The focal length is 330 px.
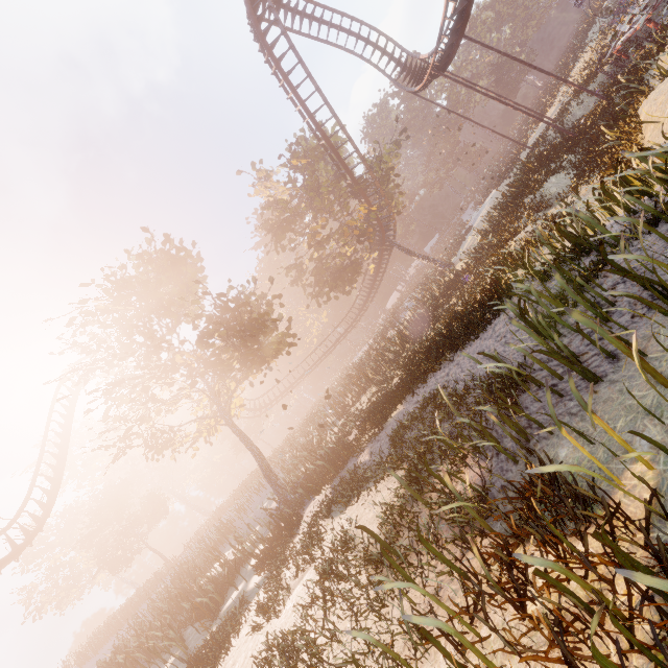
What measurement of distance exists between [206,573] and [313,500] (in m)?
10.5

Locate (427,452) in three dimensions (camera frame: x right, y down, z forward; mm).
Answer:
(1948, 2470, 6965)

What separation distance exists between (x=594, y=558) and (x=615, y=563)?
356mm

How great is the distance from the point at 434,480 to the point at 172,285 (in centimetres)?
1839

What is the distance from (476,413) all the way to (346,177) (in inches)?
974

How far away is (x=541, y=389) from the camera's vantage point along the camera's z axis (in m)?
5.14

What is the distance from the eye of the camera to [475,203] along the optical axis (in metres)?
58.3

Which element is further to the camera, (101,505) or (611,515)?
(101,505)

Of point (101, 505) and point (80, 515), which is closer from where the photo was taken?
point (101, 505)

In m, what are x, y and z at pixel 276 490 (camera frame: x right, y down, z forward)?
(-2.85, 7.66, 16.41)

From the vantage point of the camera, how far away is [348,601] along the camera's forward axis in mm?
5598

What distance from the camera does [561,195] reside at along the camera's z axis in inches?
628

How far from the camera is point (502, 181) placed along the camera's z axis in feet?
120

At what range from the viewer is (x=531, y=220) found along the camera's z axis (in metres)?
14.6

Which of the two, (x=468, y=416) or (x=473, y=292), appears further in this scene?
(x=473, y=292)

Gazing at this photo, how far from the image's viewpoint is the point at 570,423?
4.10 metres

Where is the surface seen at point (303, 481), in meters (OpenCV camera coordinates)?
(-1.44, 6.91, 15.62)

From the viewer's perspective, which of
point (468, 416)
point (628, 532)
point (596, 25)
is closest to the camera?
point (628, 532)

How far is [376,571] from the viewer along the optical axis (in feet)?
18.0

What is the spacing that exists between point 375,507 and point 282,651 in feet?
10.1

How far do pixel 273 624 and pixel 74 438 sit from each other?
5761cm

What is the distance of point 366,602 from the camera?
4863 millimetres

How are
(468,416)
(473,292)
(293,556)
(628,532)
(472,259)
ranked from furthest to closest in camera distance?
1. (472,259)
2. (473,292)
3. (293,556)
4. (468,416)
5. (628,532)
